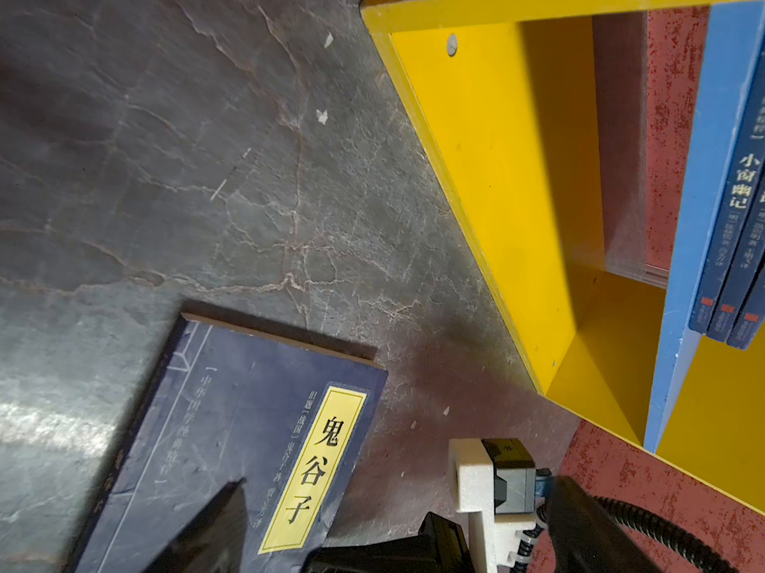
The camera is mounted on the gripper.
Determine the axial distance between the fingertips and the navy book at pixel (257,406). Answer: It's 0.081 m.
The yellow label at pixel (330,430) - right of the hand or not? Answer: No.
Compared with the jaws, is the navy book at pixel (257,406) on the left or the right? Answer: It's left for the navy book at pixel (257,406).
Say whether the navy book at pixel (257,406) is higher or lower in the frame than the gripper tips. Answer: In the frame, the navy book at pixel (257,406) appears higher than the gripper tips.
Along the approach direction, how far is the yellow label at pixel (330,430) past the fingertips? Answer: That'd be 0.102 m.
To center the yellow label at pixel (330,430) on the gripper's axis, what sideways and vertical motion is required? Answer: You'd move 0.036 m to the left and 0.085 m down.
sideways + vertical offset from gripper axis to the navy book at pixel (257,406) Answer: To line the gripper up with the navy book at pixel (257,406) in its own frame, it should move 0.065 m to the left and 0.047 m down.
